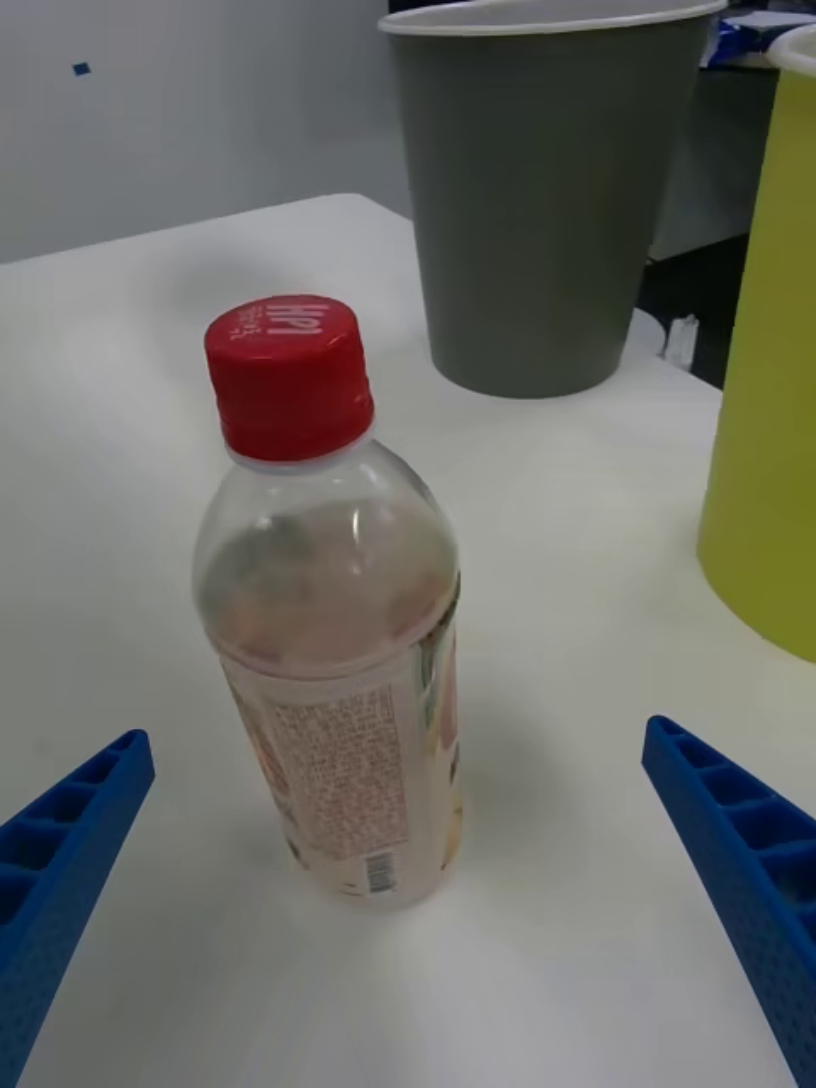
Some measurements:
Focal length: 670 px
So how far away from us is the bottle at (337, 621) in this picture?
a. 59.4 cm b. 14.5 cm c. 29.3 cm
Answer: b
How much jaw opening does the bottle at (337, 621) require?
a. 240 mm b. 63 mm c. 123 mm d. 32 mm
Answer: b
